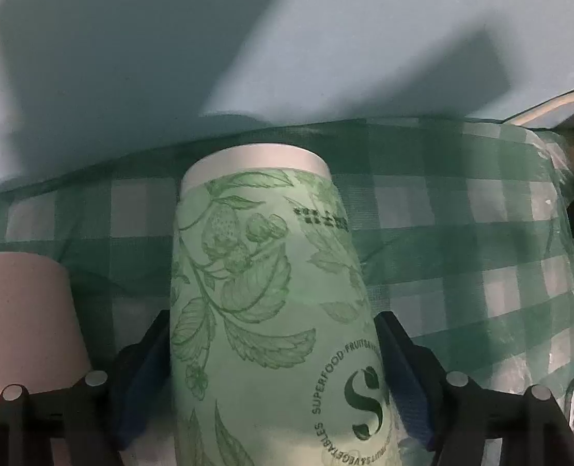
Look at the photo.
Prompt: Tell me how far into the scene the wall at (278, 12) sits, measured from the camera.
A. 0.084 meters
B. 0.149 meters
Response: A.

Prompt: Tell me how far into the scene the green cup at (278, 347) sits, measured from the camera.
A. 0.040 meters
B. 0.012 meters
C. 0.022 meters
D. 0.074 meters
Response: D.

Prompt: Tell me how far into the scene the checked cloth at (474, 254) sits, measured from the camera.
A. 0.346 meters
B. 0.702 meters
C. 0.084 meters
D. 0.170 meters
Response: D.

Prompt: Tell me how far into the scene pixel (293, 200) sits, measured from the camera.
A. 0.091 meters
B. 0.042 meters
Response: A.

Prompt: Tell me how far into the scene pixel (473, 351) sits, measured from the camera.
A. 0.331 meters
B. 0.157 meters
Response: B.

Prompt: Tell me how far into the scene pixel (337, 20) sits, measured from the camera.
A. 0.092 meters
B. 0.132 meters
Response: A.

